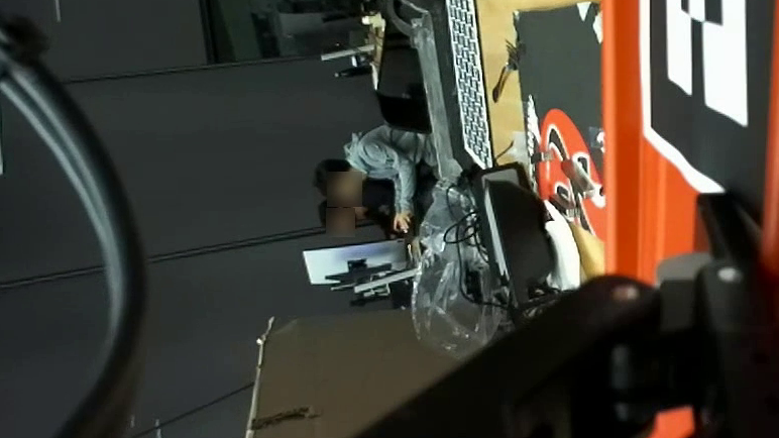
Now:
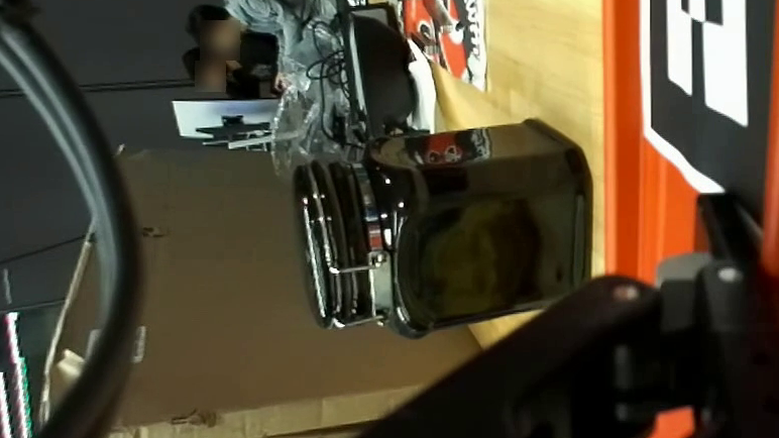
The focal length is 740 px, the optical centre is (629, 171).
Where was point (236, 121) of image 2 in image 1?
[360, 265]
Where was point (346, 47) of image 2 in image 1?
[480, 210]
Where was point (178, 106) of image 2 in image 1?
[308, 255]
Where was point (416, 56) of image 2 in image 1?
[553, 216]
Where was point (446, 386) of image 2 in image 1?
on the gripper
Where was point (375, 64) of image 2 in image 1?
[512, 226]
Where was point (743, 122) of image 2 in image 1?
moved
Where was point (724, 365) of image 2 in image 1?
on the gripper
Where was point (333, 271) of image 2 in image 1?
out of view
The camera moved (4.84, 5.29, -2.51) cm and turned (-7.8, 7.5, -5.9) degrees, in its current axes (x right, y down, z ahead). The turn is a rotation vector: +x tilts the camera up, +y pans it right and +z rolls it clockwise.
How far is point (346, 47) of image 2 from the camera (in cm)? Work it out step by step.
In image 1: (480, 210)
Lens distortion: small
Without the rotation = (480, 210) rotated by (7.8, -7.5, 5.9) degrees = (377, 87)
Disparity in y = 87 − 47 = 40 px
Pixels from centre = 87 − 171 = -84 px
Depth = (focal length × move down − pixels from centre × move ahead) ÷ disparity = (740 × 5.29 − (-84) × (-2.51)) ÷ 40 = (3914.6 − 210.84) ÷ 40 = 3703.76 ÷ 40 = 92.6 cm
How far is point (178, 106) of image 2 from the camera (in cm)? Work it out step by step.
In image 1: (308, 255)
Lens distortion: small
Without the rotation = (308, 255) rotated by (7.8, -7.5, 5.9) degrees = (184, 115)
Disparity in y = 115 − 106 = 9 px, too small to triangulate
Depth ≈ 411.0 cm
